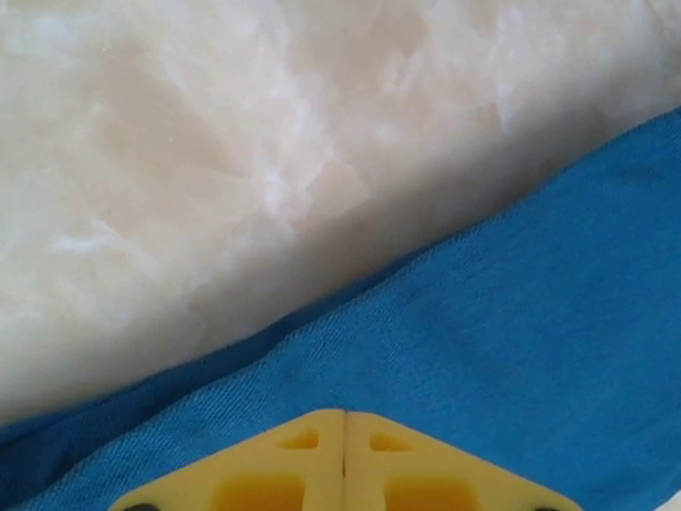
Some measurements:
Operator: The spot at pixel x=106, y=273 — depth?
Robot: 0.184 meters
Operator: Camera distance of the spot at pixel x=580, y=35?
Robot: 0.239 meters
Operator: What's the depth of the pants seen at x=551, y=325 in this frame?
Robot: 0.237 meters
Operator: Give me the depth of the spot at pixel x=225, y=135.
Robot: 0.186 meters
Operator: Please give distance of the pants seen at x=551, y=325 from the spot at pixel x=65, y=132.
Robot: 0.185 meters
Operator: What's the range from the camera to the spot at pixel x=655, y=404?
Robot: 0.302 meters
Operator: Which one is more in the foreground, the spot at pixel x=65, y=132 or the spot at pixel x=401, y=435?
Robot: the spot at pixel x=401, y=435
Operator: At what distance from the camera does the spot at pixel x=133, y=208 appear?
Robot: 0.181 meters
